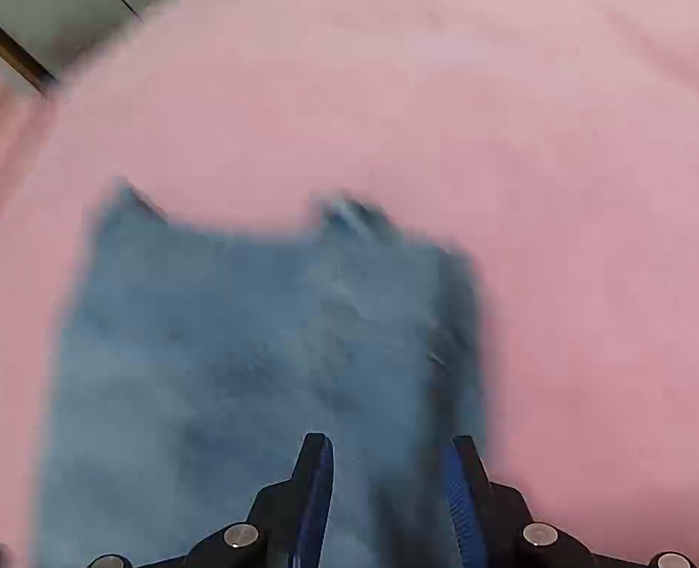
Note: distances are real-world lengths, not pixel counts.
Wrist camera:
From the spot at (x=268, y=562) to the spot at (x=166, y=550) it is sixteen centimetres.
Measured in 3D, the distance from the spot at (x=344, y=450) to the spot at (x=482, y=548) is eleven centimetres.
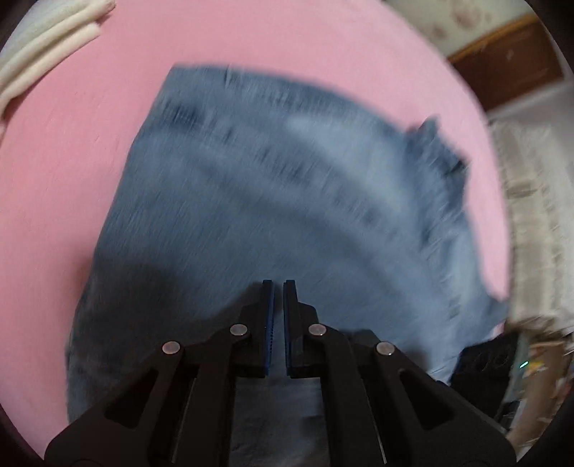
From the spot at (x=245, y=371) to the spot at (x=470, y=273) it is twenty-four centimetres.
